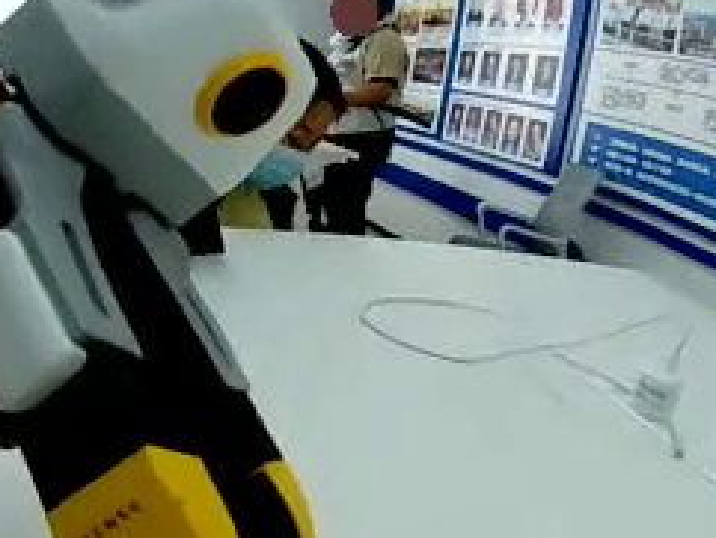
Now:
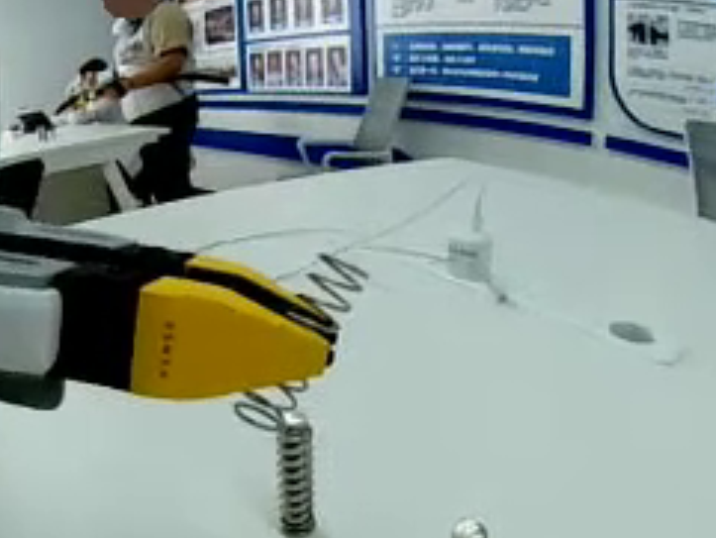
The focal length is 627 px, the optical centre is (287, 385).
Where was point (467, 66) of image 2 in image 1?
[662, 177]
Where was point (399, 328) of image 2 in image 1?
[574, 456]
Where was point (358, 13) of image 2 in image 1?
[567, 92]
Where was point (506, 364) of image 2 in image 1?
[671, 529]
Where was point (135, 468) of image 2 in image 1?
hidden
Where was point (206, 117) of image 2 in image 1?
[397, 153]
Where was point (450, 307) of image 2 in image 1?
[625, 446]
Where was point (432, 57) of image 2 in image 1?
[630, 158]
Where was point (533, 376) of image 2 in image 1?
out of view
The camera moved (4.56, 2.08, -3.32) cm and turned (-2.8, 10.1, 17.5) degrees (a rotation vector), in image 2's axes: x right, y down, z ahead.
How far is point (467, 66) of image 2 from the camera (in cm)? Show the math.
Match in image 1: (662, 177)
Lens distortion: too large to triangulate
Estimated depth ≈ 233.3 cm
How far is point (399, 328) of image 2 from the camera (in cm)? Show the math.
Match in image 1: (574, 456)
Lens distortion: too large to triangulate
Estimated depth ≈ 46.8 cm
